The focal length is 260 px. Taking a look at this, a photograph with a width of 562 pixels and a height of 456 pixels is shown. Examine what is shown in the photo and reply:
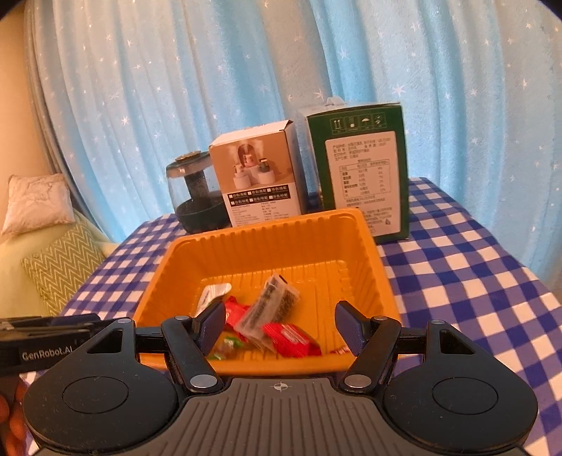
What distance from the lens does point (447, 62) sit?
0.44 m

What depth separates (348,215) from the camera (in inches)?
12.96

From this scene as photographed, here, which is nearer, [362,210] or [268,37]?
[362,210]

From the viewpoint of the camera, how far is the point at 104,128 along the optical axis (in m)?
0.88

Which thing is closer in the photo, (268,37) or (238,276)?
(238,276)

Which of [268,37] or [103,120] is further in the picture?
[103,120]

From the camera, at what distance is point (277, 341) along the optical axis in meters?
0.22

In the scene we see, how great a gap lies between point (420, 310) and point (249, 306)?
19.9cm

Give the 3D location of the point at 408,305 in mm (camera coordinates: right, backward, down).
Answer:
(148, -273, 73)

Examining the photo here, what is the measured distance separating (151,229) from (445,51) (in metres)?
0.91

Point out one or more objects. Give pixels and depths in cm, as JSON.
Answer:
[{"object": "orange tray", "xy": [365, 242], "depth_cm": 27.9}, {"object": "red wrappers", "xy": [288, 337], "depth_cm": 22.0}]

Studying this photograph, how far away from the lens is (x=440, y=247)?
0.34 m

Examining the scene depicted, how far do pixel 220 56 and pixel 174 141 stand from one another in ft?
1.10

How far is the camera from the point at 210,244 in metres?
0.37

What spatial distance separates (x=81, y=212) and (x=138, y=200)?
50.3 cm

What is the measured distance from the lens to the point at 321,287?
32.7 centimetres

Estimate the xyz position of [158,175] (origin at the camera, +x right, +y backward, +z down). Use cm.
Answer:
(-47.0, -91.2, -25.7)

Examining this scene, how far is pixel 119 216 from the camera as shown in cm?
114.3
